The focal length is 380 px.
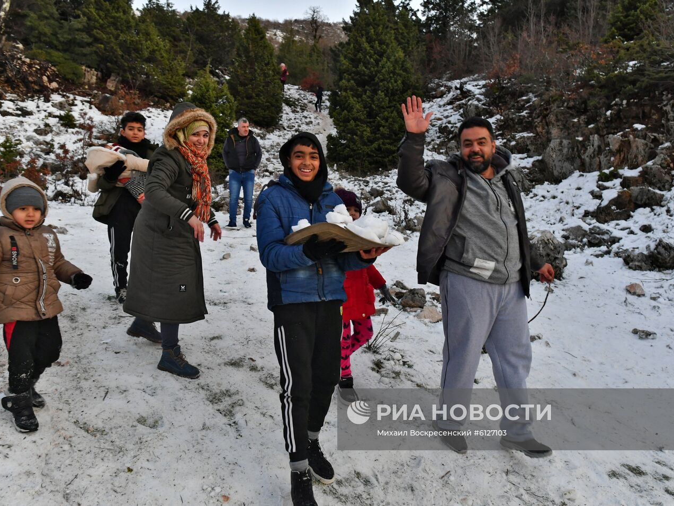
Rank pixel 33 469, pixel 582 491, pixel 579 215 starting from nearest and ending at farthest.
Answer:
pixel 33 469
pixel 582 491
pixel 579 215

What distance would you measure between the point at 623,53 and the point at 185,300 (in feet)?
45.1

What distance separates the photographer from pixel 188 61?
23146 millimetres

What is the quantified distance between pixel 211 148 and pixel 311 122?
23027 mm

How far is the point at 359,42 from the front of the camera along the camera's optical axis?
613 inches

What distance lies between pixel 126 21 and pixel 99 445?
20.1m

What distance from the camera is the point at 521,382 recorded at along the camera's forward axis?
8.64 feet

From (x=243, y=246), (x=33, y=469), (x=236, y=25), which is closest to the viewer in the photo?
(x=33, y=469)

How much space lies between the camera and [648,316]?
546 centimetres

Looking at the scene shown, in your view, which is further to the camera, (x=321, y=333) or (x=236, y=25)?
(x=236, y=25)

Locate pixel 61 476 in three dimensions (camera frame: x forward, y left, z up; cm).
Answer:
(203, 147, -119)

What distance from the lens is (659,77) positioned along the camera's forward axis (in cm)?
949

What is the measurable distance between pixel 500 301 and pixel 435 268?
475 millimetres

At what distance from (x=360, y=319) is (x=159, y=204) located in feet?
5.98

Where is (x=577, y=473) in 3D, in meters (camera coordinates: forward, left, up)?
(2.55, -1.62, -1.48)

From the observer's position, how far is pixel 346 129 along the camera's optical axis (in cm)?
1515

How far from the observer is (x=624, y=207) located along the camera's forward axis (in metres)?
8.01

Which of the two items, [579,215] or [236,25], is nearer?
[579,215]

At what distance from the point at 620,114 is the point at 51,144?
16.9m

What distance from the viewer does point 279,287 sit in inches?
83.0

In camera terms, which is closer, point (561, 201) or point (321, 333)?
point (321, 333)

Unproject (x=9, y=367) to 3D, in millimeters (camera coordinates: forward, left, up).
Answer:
(2277, 1966, -689)

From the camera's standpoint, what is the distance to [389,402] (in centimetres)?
326
